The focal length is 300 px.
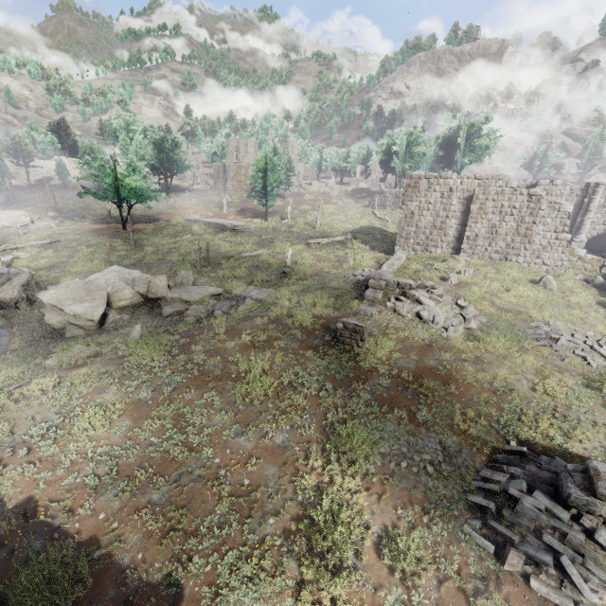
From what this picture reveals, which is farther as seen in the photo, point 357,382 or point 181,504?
point 357,382

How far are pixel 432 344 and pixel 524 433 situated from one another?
4790mm

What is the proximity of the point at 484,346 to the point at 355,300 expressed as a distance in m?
6.37

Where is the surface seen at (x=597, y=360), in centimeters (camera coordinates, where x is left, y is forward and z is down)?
(-1304, 1340, 253)

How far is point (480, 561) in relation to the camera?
6906mm

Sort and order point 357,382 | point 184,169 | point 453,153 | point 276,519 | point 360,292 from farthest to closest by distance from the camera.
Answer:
point 184,169, point 453,153, point 360,292, point 357,382, point 276,519

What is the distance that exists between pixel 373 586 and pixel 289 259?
21.6 metres

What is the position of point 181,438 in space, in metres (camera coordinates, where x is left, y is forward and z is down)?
(3.73, 9.28, 4.16)

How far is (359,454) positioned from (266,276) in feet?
53.2

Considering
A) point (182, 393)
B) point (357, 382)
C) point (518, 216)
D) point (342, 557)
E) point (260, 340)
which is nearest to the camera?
point (342, 557)

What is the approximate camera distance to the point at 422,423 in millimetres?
10180

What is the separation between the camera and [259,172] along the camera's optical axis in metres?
42.6

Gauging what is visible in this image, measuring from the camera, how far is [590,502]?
6.91m

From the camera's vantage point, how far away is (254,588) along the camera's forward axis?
6.20 meters

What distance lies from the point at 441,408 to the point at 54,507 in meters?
11.6

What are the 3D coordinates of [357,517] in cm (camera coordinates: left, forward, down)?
(-129, 719, 509)

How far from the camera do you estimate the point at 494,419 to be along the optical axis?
1045cm

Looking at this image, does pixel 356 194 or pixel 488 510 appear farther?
pixel 356 194

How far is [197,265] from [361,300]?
14880 millimetres

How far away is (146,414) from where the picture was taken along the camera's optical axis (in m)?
9.89

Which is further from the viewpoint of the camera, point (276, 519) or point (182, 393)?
point (182, 393)

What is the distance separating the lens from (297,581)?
6441mm

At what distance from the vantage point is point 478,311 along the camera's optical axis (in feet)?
54.6
